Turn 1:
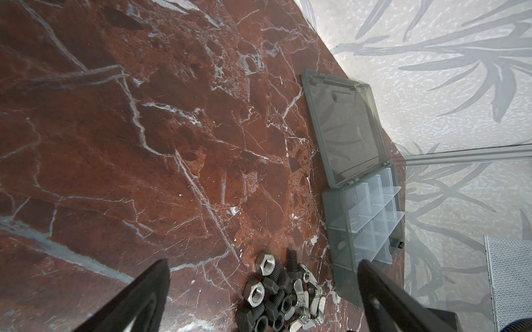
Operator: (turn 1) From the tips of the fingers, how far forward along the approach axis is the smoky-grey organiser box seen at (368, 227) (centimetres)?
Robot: 20.2 centimetres
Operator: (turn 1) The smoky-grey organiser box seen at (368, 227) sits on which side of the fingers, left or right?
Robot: Right
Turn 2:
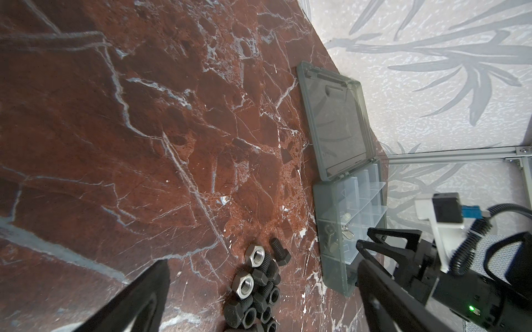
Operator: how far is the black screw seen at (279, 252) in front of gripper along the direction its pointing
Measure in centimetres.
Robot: 12.2 centimetres
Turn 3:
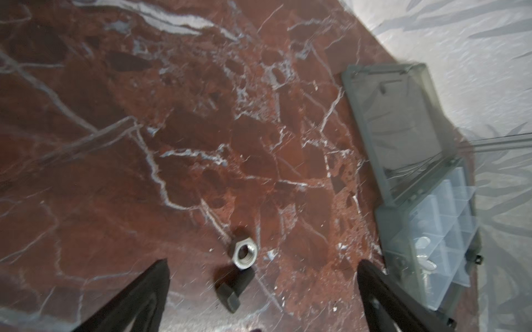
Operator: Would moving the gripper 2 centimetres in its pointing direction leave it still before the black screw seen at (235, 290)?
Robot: Yes
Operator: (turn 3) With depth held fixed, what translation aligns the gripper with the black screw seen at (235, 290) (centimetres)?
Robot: Left by 2.5 centimetres, down by 7.3 centimetres
